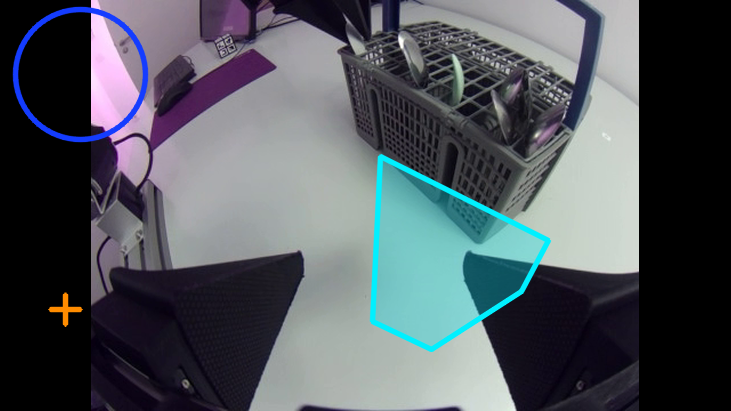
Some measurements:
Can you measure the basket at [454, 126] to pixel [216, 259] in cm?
approximately 27.4 centimeters

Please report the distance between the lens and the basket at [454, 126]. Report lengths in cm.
approximately 16.1 centimeters

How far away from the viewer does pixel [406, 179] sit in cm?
approximately 27.9 centimeters

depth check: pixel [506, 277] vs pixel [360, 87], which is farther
pixel [360, 87]

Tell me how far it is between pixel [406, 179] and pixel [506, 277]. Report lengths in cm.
approximately 20.9 centimeters

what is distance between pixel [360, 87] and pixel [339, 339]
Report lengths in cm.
approximately 23.9 centimeters

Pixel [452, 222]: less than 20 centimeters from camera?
no

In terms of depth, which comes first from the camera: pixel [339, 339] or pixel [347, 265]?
pixel [339, 339]

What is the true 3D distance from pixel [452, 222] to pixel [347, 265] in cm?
approximately 10.8 centimeters

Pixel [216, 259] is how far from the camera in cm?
approximately 25.6 centimeters

